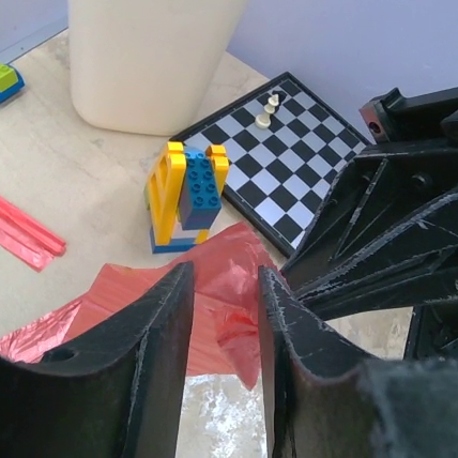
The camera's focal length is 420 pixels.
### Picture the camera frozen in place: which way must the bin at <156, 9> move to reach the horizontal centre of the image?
right

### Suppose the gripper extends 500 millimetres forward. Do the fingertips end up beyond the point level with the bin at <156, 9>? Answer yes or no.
yes

